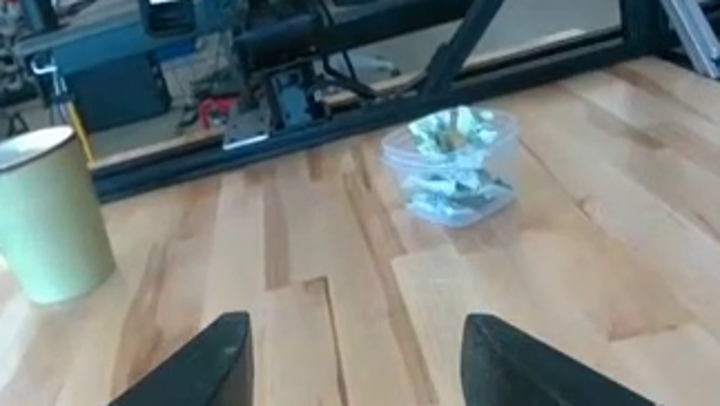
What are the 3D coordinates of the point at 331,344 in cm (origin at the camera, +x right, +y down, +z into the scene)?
(-1.7, 8.0, 40.6)

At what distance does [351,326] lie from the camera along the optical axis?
418 millimetres

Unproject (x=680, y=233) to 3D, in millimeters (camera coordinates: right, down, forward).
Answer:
(182, 18, 429)

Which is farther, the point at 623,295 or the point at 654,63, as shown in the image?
the point at 654,63

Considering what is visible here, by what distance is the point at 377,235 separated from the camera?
50.3 centimetres

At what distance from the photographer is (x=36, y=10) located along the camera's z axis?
0.974 meters

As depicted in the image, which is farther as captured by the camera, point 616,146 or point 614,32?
point 614,32

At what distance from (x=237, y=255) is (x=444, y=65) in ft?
0.942

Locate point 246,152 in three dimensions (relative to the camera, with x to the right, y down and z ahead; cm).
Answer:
(-10.9, -4.7, 67.6)

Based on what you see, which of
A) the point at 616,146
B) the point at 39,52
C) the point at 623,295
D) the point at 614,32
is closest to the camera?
the point at 623,295

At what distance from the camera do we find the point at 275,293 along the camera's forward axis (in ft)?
1.529

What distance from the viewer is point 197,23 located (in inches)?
22.90

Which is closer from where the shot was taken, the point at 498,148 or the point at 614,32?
the point at 498,148

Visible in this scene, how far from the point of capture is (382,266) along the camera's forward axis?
1.537 ft

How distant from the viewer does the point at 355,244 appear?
1.644 ft

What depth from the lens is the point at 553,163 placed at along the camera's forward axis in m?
0.537

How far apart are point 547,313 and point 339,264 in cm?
14.5

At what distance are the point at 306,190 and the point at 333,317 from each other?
183mm

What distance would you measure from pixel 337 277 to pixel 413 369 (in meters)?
0.110

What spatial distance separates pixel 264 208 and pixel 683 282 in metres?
0.311

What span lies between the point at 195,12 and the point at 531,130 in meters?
0.287

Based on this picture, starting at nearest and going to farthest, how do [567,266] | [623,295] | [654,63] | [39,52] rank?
[623,295]
[567,266]
[654,63]
[39,52]

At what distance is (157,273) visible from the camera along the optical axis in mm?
526
